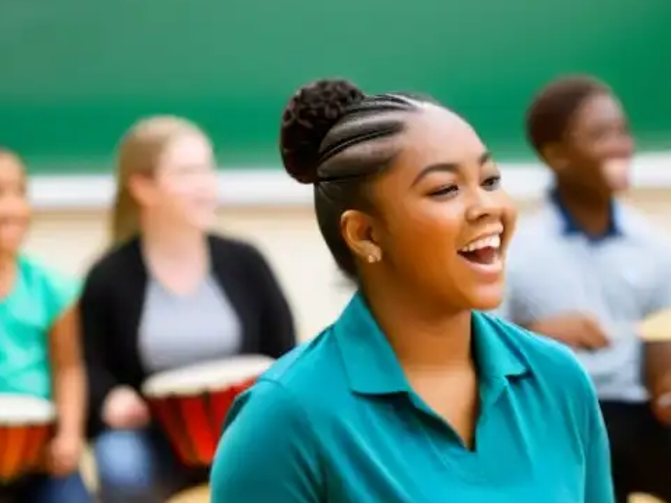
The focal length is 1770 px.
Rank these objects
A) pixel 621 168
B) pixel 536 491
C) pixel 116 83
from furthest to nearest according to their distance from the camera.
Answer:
1. pixel 116 83
2. pixel 621 168
3. pixel 536 491

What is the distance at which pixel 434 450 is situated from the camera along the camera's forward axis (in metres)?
1.82

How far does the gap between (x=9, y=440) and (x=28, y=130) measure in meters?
1.67

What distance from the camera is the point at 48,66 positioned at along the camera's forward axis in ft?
16.9

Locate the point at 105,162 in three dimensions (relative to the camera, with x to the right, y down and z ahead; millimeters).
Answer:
(-665, -255, 5184)

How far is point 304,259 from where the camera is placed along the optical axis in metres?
5.27

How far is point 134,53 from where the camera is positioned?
17.0 ft

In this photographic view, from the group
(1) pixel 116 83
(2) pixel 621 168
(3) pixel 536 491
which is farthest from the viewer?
(1) pixel 116 83

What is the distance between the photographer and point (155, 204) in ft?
13.3

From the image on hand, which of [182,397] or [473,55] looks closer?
[182,397]

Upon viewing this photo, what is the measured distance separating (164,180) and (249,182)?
47.4 inches

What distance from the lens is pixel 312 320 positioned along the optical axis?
5.33 m

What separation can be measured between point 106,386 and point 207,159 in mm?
572

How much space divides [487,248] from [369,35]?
3.45m

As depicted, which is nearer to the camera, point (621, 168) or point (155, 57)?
point (621, 168)

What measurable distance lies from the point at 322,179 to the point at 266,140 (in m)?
3.36

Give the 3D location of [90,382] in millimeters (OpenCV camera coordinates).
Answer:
(-543, 290, 3936)

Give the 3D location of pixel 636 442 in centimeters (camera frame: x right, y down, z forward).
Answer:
(61, 39, 357)

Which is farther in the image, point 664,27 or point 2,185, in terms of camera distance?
point 664,27

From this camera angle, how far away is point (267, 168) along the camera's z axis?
17.2 feet

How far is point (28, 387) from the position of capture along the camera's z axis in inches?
153

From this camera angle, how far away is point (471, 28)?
17.2 feet

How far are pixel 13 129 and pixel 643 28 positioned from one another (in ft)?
6.14
